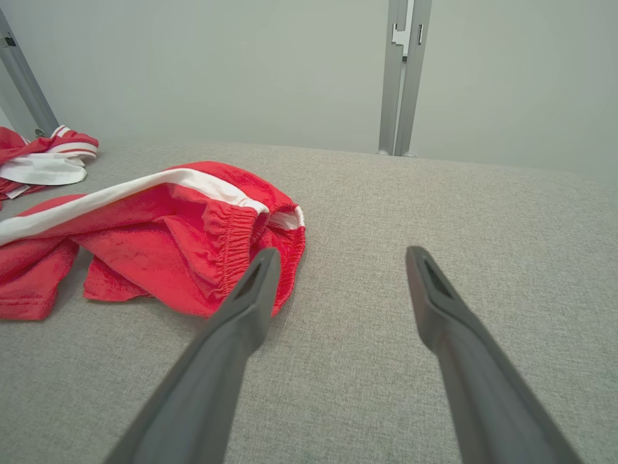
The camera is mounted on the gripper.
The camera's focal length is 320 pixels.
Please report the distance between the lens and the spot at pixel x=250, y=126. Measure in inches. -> 32.6 inches.
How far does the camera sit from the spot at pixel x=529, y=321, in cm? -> 23.2 centimeters.
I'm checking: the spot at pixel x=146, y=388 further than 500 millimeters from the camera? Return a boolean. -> False
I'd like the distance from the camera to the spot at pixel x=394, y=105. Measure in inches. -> 27.5 inches.
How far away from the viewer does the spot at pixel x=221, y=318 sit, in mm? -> 79 millimeters.
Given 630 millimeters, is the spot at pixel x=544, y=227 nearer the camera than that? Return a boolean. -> True
